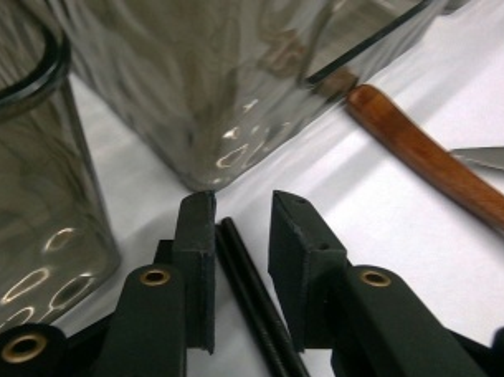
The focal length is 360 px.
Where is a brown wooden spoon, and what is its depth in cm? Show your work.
Pixel: (382, 119)
Opposite edges: (445, 193), (465, 167)
Size in the image = sqrt((465 - 445)^2 + (193 - 167)^2) = 33 px
Physical size: about 1.3 cm
Distance = focal length * physical size / size in the image = 360 * 1.3 / 33 = 14.2 cm
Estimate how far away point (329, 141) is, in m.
0.145
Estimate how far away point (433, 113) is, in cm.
15.6
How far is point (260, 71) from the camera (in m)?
0.087
